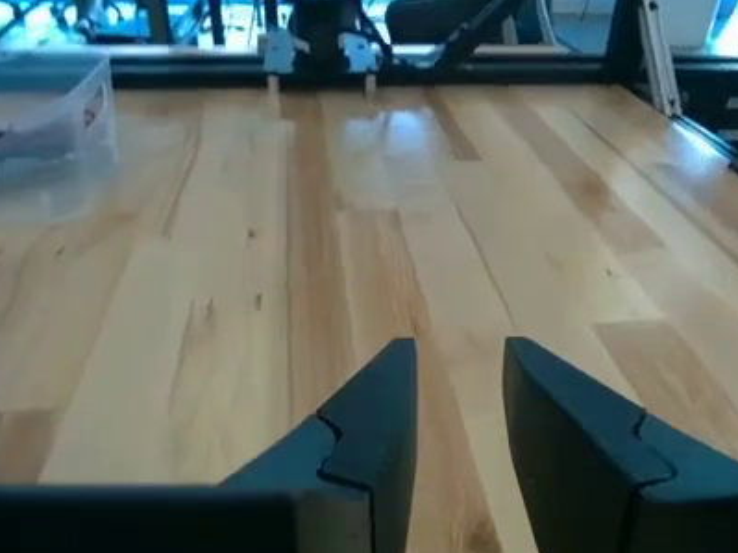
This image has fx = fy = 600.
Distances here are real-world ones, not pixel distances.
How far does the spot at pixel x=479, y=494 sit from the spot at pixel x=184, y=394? Straight line: 14.3 centimeters.
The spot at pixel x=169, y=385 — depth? Its depth is about 29.2 centimeters.
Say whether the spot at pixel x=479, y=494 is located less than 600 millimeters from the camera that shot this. yes
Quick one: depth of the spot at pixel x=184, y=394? It's about 28.7 centimeters away.
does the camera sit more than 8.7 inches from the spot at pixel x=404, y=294 yes
